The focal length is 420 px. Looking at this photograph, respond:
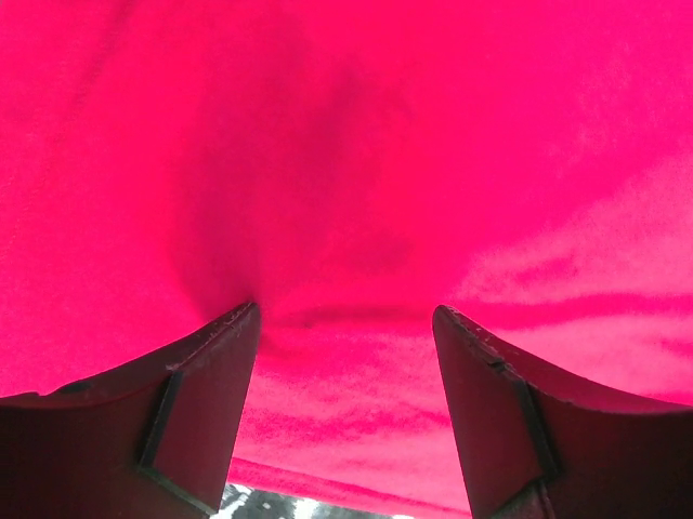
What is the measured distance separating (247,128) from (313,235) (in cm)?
3.9

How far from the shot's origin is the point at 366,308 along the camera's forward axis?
151 millimetres

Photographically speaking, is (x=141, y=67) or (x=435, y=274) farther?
(x=435, y=274)

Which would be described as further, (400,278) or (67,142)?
(400,278)

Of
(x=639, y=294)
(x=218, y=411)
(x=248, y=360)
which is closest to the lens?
(x=218, y=411)

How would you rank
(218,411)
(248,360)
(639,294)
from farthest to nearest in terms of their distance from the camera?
(639,294) → (248,360) → (218,411)

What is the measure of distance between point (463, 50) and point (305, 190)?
0.062 meters

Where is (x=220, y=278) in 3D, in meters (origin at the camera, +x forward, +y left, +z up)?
(0.142, 0.043, -0.005)

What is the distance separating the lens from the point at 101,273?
0.134 metres

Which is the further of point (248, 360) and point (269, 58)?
point (248, 360)

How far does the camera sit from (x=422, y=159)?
0.438 feet

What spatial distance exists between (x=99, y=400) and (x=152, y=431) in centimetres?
1.4

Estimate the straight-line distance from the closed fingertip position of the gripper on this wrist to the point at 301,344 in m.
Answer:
0.018

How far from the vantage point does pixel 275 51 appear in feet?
0.380

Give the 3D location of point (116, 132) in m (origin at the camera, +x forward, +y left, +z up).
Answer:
(0.119, 0.066, 0.037)

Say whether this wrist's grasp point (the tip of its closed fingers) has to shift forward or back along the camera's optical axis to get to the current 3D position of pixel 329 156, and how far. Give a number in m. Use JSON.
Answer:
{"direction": "back", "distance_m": 0.020}

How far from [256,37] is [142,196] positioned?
5.7 cm

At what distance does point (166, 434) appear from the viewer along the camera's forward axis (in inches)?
3.10

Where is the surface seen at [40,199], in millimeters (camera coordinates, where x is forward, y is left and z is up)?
(122, 90, 19)

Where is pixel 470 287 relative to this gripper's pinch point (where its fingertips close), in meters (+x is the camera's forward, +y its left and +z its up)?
(0.002, -0.046, 0.011)

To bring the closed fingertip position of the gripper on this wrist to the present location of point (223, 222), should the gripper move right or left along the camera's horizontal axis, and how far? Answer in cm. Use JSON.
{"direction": "left", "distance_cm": 3.8}

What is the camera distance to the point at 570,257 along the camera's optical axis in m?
0.150

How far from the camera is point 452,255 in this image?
14.6 centimetres

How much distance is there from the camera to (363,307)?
5.94 inches

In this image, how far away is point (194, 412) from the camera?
9.3 centimetres

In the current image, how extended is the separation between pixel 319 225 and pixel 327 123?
1.25 inches

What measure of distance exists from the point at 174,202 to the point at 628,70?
148 millimetres
